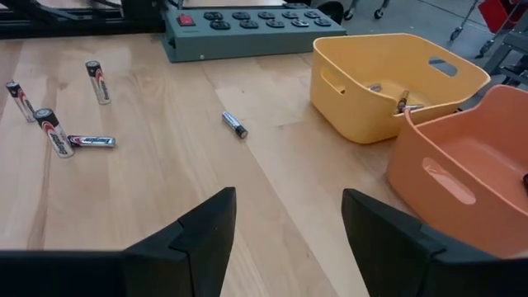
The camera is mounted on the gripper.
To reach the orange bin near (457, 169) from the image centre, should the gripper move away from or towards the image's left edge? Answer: Away from
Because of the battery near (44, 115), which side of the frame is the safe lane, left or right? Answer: Right
